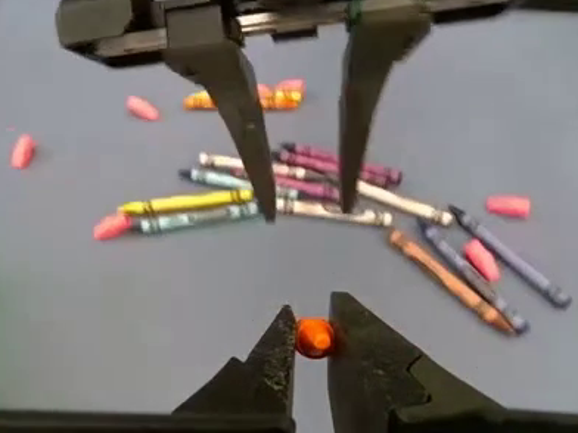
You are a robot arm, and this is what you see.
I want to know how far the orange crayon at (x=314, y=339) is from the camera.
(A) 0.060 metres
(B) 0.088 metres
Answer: B
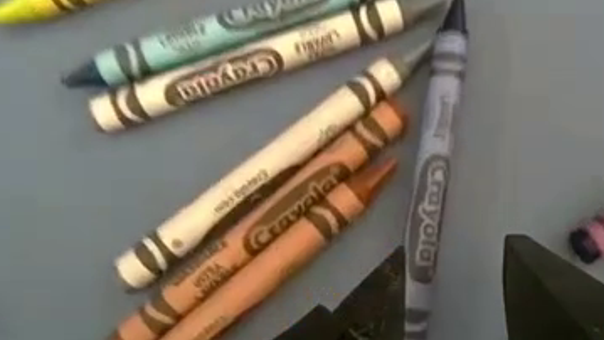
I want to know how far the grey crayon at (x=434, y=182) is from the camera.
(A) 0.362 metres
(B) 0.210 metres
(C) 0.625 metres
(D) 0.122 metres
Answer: D
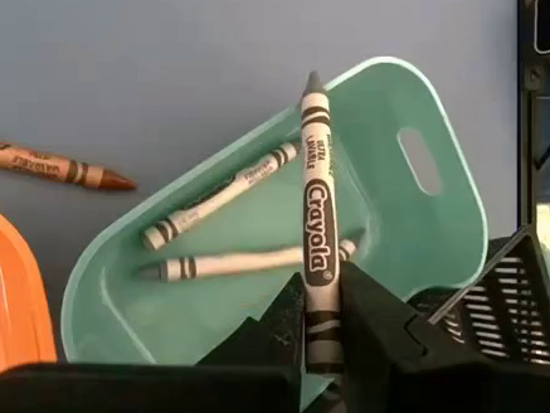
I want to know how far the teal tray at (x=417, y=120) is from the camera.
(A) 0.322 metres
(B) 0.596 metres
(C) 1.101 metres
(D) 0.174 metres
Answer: D
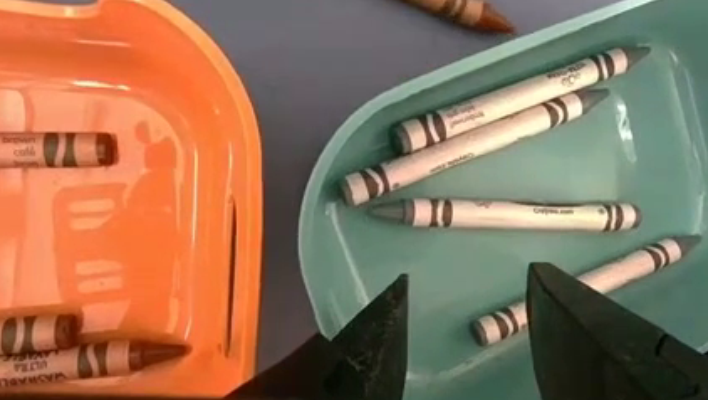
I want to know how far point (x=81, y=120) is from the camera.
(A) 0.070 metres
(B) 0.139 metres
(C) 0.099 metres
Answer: B
